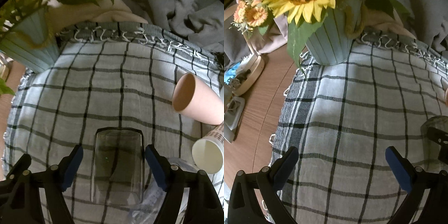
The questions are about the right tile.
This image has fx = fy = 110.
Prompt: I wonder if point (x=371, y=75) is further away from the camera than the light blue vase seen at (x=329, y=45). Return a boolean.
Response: True

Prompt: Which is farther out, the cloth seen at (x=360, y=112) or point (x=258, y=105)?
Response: Point (x=258, y=105).

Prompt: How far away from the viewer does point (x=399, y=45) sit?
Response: 23.6 centimetres.

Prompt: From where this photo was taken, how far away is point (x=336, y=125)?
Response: 17.5 centimetres.

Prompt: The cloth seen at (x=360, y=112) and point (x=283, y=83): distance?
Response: 20.1 centimetres.

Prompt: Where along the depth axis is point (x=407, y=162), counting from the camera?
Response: 6.7 centimetres.

